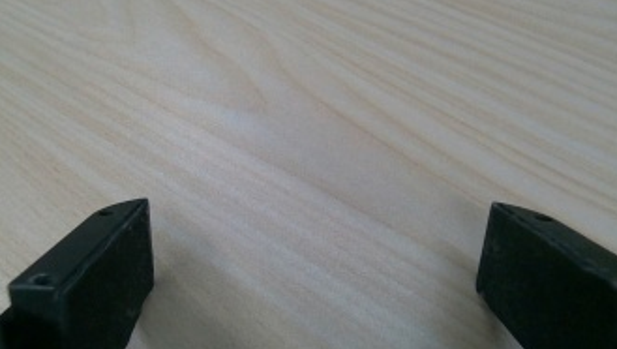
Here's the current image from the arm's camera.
What distance separates the surface at x=222, y=197 from the camera? (in m)
0.113 meters.

Estimate the distance that separates the surface at x=383, y=141 and the surface at x=19, y=177. (in m)
0.107 meters.

What's the camera depth reading for the surface at x=19, y=177? (in m)
0.111 meters.

Looking at this photo, would you say the surface at x=29, y=0 is nearer to the camera than the surface at x=113, y=151?
No.

Find the depth of the surface at x=383, y=141. (in m)
0.126 meters.

